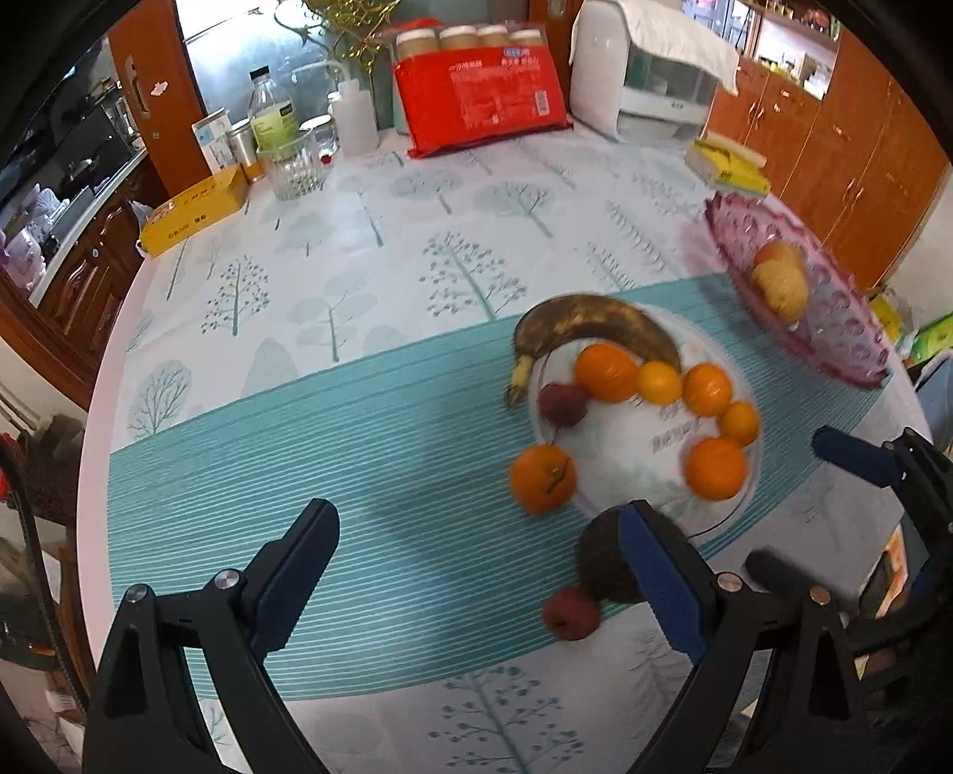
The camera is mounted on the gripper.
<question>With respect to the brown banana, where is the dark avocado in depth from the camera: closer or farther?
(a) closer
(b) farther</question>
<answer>a</answer>
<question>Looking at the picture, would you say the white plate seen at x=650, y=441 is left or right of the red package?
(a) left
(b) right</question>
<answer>b</answer>
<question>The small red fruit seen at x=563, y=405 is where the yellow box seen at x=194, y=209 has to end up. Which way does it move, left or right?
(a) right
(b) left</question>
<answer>a</answer>
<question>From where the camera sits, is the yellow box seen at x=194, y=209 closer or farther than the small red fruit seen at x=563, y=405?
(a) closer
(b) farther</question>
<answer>b</answer>
